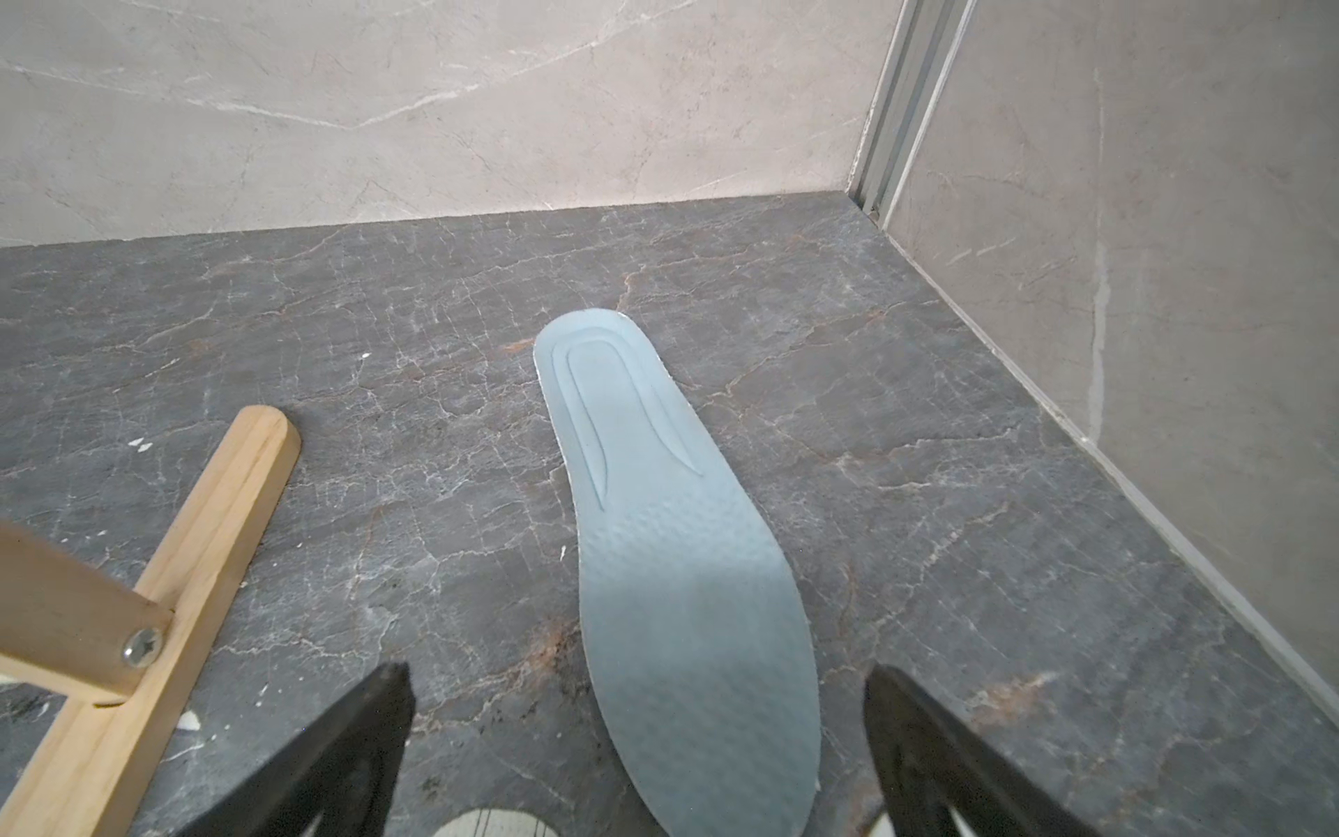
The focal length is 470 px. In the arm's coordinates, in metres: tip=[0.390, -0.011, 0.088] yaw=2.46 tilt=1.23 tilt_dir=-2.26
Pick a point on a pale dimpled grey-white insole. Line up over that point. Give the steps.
Pale dimpled grey-white insole: at (694, 626)
Where the gripper would land: (645, 767)
Gap right in the image ≈ 0.019 m
Gap up in the image ≈ 0.042 m
Image right, in the arm's axes = (cos(yaw), sin(yaw)) = (cos(2.46), sin(2.46)) = (-0.777, 0.630)
Image up, in the arm's axes = (-sin(yaw), cos(yaw)) = (-0.630, -0.777)
Move = gap right × image right + gap up × image up = 0.019 × (-0.777, 0.630) + 0.042 × (-0.630, -0.777) = (-0.041, -0.021) m
New position = tip + move = (0.390, -0.011) + (-0.041, -0.021) = (0.349, -0.032) m
Length of the move = √((-0.041)² + (-0.021)²) = 0.046 m
Lined up already (within 0.02 m)? 0.046 ≥ 0.02, so no
